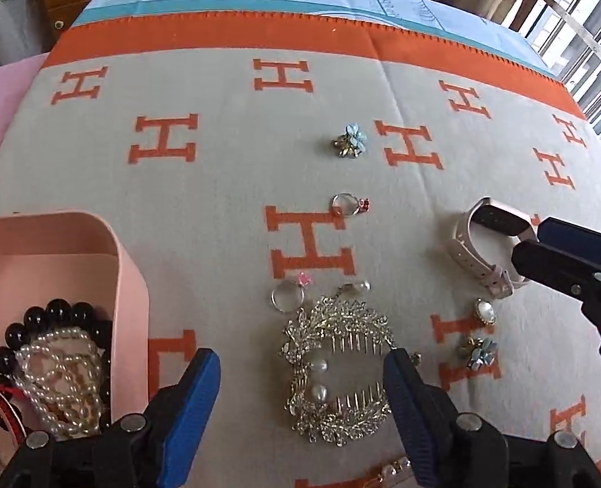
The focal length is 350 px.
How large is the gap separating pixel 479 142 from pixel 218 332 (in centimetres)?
25.4

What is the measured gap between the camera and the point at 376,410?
0.160m

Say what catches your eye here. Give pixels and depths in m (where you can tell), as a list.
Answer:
- pearl clip (386,476): 0.145 m
- black bead bracelet (52,315)
- silver pearl hair comb (318,393): 0.159 m
- pink tray (131,277): 0.140 m

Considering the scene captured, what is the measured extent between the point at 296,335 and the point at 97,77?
0.865ft

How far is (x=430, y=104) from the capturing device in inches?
10.69

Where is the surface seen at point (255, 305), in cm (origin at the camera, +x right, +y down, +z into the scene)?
(-2.3, 3.1, 17.6)

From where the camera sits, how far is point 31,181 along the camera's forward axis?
0.186 m

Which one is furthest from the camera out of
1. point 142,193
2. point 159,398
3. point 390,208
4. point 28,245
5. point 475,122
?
point 475,122

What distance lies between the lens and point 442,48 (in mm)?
328

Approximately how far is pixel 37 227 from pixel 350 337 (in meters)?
0.173

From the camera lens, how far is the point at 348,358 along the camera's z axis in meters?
0.170

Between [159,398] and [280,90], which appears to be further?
[280,90]

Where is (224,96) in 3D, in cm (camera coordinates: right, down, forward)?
(-5.6, -11.0, 23.8)

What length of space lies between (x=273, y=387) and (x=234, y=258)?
0.071 metres

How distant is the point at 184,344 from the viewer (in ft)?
0.531

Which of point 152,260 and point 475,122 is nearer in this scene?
point 152,260

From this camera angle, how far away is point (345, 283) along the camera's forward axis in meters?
0.189

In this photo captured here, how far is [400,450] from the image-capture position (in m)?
0.152
